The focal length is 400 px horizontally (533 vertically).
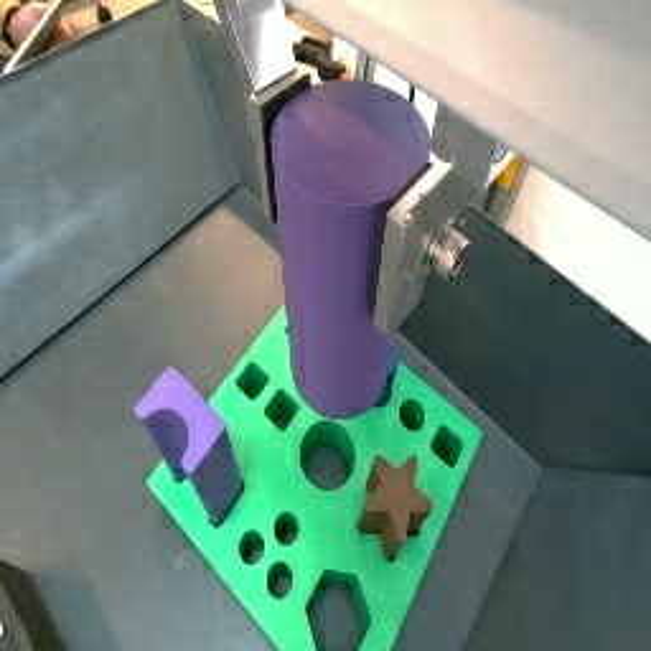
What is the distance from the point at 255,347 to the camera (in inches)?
16.77

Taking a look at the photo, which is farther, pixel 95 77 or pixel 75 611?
pixel 95 77

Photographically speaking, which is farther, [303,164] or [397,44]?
[303,164]

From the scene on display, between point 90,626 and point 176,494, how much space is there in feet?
0.386

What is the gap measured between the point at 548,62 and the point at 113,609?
17.15 inches

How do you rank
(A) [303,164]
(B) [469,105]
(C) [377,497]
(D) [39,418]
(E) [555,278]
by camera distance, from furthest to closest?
1. (D) [39,418]
2. (E) [555,278]
3. (C) [377,497]
4. (A) [303,164]
5. (B) [469,105]

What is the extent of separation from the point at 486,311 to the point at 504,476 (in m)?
0.138

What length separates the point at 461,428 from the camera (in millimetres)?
396

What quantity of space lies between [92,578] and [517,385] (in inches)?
17.45

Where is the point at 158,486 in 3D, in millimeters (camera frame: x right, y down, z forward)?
(-144, 110, 357)

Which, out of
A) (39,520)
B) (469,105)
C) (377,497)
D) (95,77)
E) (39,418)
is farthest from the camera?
(95,77)

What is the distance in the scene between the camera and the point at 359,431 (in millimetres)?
389

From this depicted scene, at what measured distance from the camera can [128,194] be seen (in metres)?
0.521

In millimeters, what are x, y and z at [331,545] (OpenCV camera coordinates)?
(12, 143, 343)

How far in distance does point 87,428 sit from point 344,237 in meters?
0.421

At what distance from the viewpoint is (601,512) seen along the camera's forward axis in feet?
1.180

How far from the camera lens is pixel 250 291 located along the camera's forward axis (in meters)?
0.522

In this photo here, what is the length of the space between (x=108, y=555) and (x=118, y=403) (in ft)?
0.405

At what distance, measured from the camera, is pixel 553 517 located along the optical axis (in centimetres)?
38.6

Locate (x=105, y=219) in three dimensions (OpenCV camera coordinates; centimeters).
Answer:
(-27.3, -10.2, 50.6)

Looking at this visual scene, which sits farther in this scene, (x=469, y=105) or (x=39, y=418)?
(x=39, y=418)

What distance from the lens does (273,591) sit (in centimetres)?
36.8

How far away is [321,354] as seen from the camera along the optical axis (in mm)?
161
